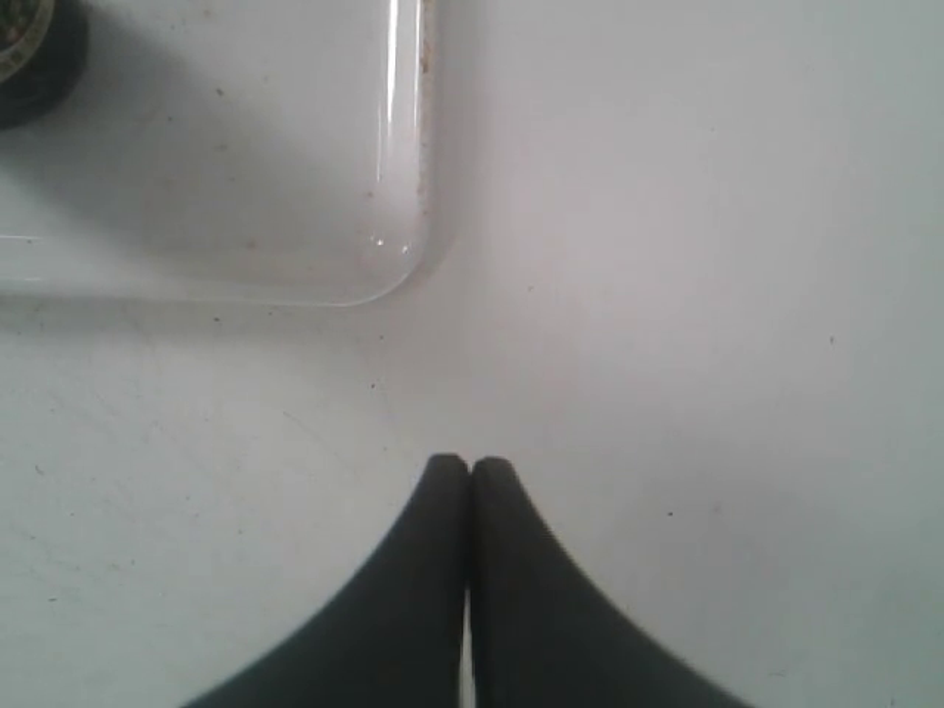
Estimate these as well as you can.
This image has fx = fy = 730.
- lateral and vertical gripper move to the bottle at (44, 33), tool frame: left: 4.7 in, then up: 3.0 in
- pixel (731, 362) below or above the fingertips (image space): above
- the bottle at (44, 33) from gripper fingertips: 7.5 in
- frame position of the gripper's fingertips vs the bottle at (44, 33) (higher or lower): lower
